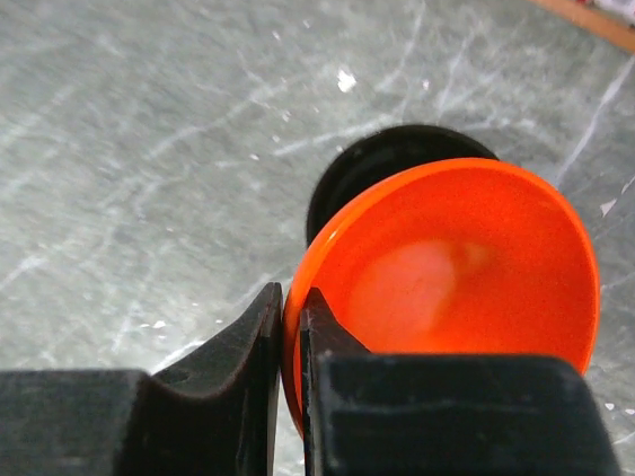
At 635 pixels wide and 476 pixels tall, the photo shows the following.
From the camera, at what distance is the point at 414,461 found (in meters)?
0.030

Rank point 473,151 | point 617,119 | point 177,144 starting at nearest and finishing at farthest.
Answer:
1. point 473,151
2. point 617,119
3. point 177,144

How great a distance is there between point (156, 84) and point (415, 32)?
0.195 m

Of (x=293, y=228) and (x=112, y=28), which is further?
(x=112, y=28)

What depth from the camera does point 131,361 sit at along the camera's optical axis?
1.104 feet

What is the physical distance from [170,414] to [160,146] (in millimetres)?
333

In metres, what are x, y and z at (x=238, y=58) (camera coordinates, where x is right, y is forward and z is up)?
(-0.058, 0.323, 0.132)

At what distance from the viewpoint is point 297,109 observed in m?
0.312

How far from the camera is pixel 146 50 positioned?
1.122ft

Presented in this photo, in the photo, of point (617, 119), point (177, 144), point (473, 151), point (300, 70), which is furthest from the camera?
point (177, 144)

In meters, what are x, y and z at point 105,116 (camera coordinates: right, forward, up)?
(-0.169, 0.349, 0.097)

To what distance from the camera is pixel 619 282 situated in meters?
0.261

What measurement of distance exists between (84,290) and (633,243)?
38.4 cm

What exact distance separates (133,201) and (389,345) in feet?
0.800

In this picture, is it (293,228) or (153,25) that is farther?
(153,25)

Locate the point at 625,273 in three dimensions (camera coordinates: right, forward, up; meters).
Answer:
(0.181, 0.261, -0.021)

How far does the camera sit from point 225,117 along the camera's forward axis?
12.77 inches

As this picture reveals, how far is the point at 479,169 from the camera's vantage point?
0.465ft

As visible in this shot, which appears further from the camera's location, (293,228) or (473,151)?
(293,228)

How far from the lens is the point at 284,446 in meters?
0.074

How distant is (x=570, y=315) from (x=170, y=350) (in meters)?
0.267

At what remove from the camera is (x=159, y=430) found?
0.104 feet

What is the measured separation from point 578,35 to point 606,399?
22.0cm
